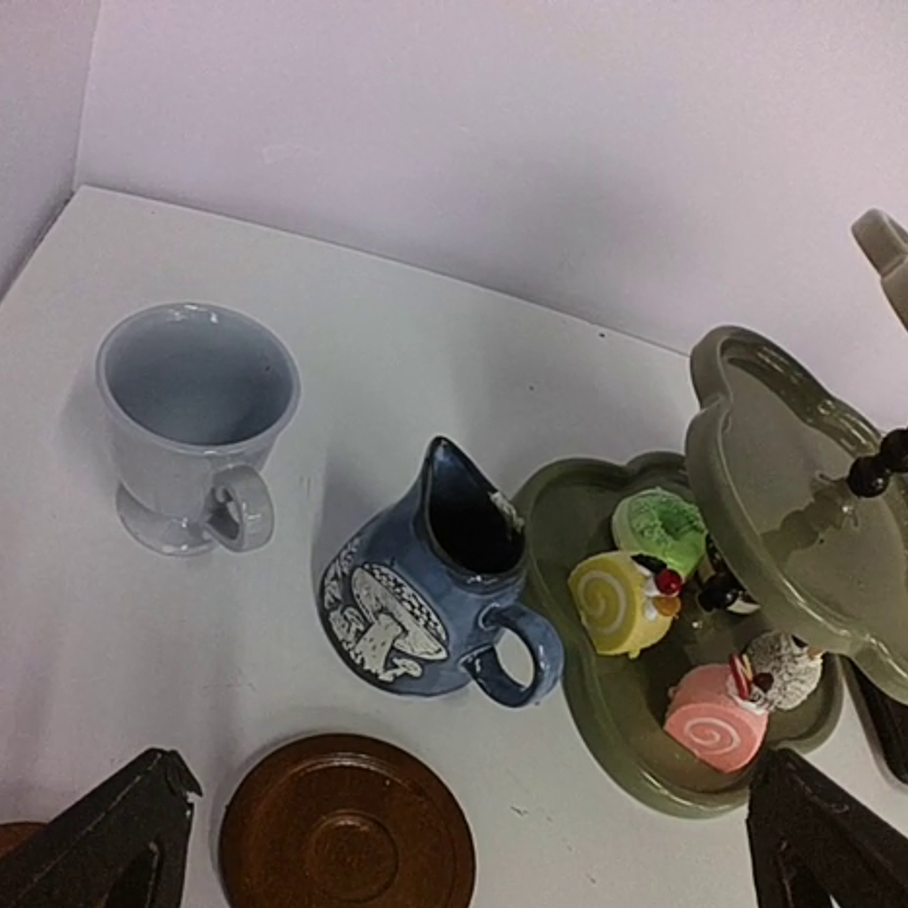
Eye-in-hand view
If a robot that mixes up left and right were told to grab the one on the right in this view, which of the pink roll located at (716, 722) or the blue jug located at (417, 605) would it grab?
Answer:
the blue jug
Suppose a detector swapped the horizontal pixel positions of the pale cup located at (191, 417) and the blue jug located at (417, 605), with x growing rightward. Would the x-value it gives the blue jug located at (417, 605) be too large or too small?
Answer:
too small
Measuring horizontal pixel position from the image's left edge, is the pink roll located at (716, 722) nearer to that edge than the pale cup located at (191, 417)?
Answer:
no
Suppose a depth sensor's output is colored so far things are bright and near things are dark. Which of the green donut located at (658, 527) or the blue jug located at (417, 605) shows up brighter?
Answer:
the green donut
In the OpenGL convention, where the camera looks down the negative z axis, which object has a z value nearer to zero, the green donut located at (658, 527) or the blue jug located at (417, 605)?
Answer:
the blue jug
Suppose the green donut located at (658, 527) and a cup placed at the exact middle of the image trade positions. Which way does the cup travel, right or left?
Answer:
right
